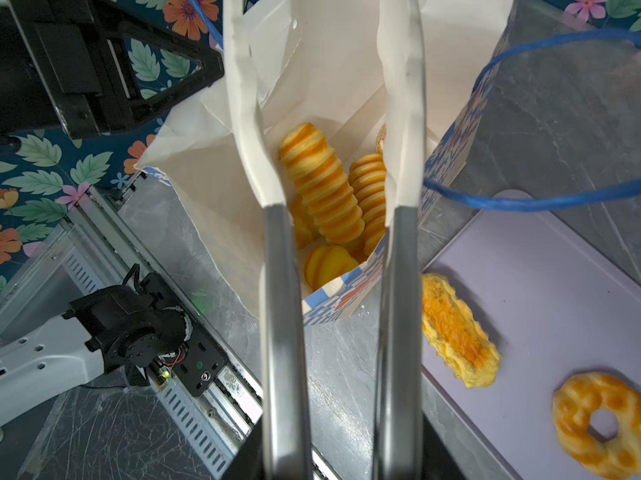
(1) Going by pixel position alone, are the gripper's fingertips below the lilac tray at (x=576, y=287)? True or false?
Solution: True
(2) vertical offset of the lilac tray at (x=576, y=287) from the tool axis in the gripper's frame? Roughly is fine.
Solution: 13 cm down
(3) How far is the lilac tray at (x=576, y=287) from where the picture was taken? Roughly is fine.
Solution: 38 cm
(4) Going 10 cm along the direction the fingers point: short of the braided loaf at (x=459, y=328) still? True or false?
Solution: True
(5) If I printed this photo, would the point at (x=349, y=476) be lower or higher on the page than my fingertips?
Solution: Lower
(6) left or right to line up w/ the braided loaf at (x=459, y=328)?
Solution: Right
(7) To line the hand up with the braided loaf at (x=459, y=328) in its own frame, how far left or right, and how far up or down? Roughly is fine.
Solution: 15 cm right, 15 cm down
